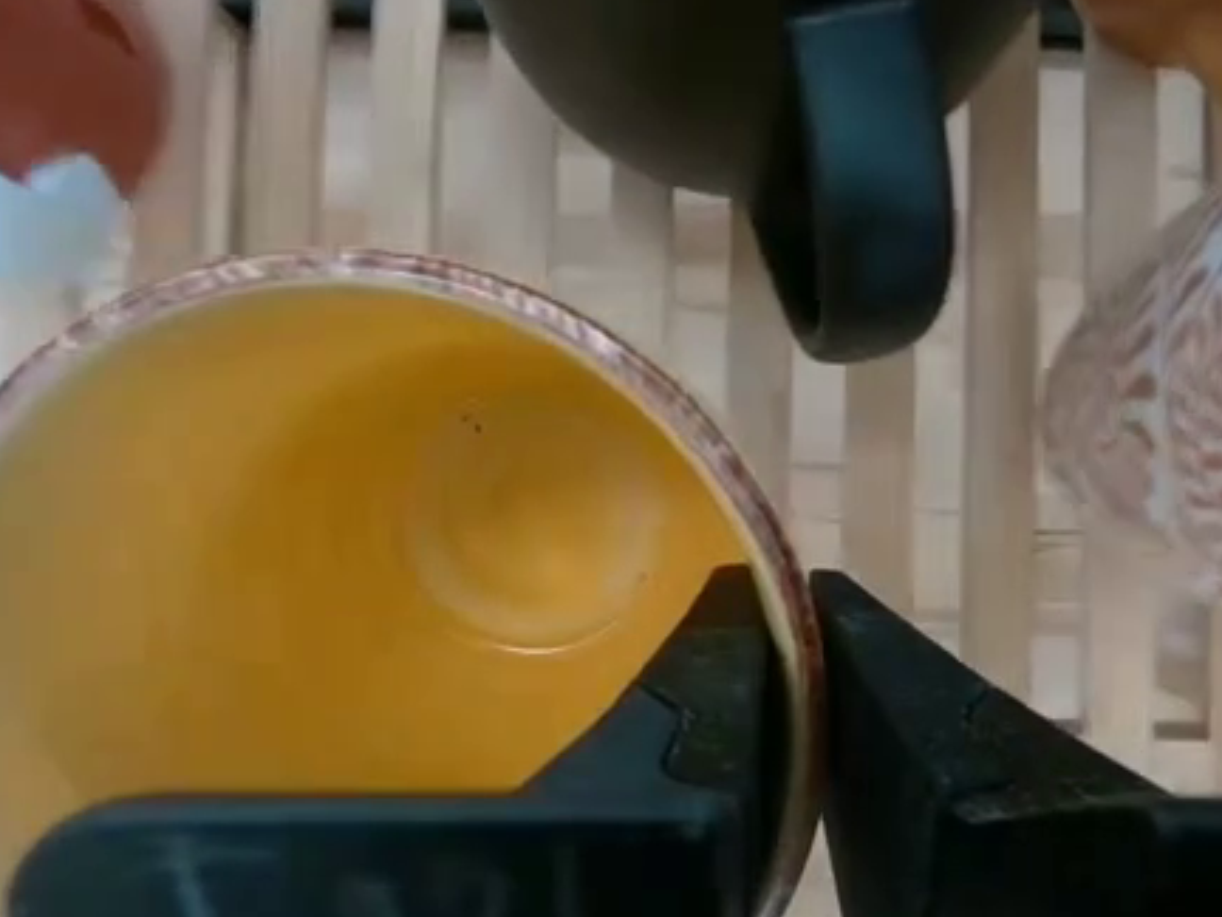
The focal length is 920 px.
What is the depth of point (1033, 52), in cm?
19.8
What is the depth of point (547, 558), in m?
0.144
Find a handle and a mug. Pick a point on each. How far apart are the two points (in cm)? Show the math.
Handle: pixel (847, 205), depth ~ 10.2 cm
Mug: pixel (332, 516), depth ~ 13.5 cm
Gap in the image plane ~ 8.0 cm
Depth gap = 13.5 - 10.2 = 3.3 cm
Total distance = sqrt(gap in the image plane**2 + depth gap**2) = sqrt(8.0**2 + 3.3**2) = 8.7 cm
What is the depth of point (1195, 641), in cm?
19.3
